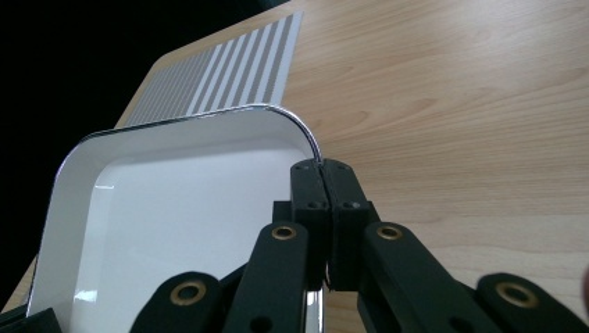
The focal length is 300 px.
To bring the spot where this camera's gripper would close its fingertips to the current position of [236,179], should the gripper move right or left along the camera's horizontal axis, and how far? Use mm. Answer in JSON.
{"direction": "left", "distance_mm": 40}

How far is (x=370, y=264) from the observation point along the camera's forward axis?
0.220 feet

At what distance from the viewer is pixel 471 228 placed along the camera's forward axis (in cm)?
16.5

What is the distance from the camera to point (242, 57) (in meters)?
0.403

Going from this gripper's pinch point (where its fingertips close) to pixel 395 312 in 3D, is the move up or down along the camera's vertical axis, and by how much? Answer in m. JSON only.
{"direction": "down", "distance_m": 0.020}

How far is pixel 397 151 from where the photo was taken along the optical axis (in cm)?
21.3

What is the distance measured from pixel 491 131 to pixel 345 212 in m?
0.163

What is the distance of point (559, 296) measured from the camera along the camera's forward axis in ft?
0.441

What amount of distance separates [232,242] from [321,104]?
0.165 m

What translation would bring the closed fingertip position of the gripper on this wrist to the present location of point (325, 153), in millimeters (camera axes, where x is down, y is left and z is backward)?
(-17, -17, -132)

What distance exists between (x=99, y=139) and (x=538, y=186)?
24.2 centimetres

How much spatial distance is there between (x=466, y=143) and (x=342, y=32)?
194 mm

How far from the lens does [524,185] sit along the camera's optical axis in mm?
164

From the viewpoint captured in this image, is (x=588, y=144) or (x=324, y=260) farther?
(x=588, y=144)

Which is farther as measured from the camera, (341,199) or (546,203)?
(546,203)

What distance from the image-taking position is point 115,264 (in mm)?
159

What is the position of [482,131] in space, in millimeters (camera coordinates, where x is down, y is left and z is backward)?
(-22, -121, -192)

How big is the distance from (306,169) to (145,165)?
123 mm

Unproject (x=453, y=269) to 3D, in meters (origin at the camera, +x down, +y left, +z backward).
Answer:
(0.055, -0.084, -0.159)

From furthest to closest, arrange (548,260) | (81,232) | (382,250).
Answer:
(81,232), (548,260), (382,250)

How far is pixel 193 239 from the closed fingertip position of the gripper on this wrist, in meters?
0.087

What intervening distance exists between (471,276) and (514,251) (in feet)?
0.080

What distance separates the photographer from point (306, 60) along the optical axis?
12.95 inches

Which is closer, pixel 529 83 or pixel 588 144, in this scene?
pixel 588 144

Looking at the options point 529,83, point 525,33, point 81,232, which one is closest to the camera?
point 81,232

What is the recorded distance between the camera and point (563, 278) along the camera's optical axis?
13.7 centimetres

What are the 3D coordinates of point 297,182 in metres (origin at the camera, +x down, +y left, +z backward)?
(0.005, -0.001, -0.090)
